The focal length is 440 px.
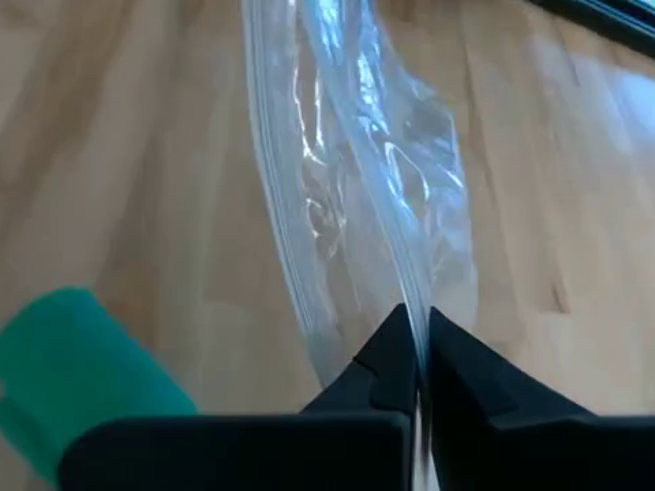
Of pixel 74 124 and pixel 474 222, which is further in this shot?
pixel 474 222

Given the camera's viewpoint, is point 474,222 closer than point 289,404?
No

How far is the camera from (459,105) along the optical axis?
320mm

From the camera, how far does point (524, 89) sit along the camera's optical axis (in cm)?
36.1

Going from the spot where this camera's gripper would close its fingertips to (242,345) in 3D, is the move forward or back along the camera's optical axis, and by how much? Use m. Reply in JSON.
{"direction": "forward", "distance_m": 0.089}

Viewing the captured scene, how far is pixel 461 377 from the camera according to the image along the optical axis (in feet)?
0.22

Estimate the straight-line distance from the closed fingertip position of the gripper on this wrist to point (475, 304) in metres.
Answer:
0.15

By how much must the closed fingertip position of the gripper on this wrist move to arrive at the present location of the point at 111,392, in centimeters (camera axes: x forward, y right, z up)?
(4.2, -9.2, -2.8)

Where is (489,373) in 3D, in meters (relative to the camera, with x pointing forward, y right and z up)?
(0.068, 0.026, -0.020)

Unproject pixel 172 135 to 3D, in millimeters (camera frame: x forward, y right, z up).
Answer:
(232, -77, 56)

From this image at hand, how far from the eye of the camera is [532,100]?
359 mm

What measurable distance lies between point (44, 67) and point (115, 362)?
15.7 centimetres

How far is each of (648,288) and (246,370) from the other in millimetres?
294

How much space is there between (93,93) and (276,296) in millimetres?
135

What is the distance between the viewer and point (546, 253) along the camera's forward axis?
28.2 cm

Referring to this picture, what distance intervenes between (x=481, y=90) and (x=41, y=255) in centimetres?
30.7

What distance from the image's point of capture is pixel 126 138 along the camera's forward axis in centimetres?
22.3

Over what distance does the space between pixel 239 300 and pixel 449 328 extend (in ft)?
0.44

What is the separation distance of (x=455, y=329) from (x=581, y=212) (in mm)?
284

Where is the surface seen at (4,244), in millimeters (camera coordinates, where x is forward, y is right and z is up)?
(186, -126, 0)

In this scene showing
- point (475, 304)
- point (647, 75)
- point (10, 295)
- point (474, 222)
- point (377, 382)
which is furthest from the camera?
point (647, 75)

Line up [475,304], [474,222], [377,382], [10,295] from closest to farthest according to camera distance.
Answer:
[377,382] → [10,295] → [475,304] → [474,222]

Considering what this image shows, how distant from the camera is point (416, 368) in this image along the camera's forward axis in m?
0.08

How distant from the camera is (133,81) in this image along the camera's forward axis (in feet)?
0.78

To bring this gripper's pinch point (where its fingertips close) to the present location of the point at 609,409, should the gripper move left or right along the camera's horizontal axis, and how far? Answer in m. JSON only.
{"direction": "right", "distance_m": 0.144}

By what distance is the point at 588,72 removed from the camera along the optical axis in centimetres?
41.4

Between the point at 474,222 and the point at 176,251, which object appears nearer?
the point at 176,251
